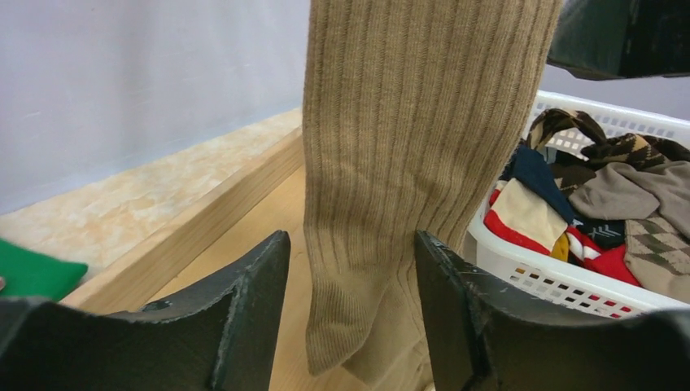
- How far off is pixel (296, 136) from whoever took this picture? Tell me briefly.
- The camera depth at pixel (296, 136) is 45.7cm.
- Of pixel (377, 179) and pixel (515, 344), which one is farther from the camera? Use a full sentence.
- From the camera's viewpoint, the farther of pixel (515, 344) and pixel (377, 179) is pixel (377, 179).
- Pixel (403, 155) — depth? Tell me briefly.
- The estimated depth of pixel (403, 155) from the camera is 12.6cm.
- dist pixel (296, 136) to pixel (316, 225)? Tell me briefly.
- Measured in 3D, the distance from pixel (296, 136) to pixel (316, 225) is 33.4cm.
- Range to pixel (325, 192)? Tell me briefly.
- The camera is separated from pixel (325, 192) by 13.2cm.
